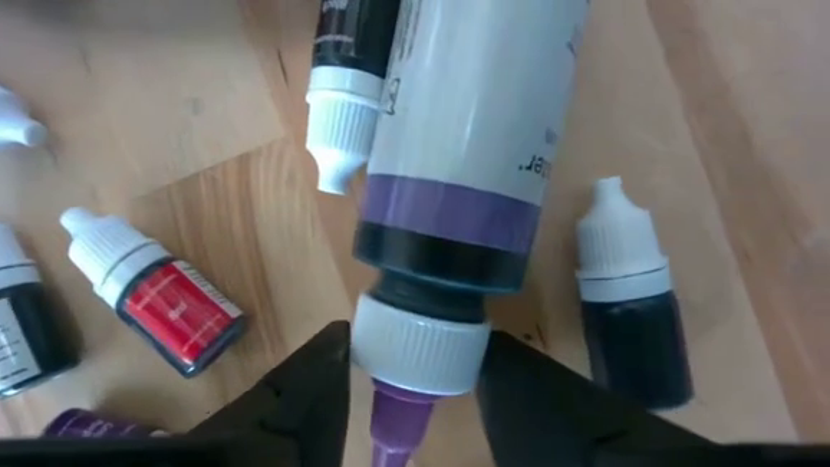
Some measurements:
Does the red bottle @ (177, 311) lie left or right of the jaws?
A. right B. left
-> B
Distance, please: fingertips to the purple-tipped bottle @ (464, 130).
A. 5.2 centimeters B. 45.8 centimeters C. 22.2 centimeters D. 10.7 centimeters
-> A
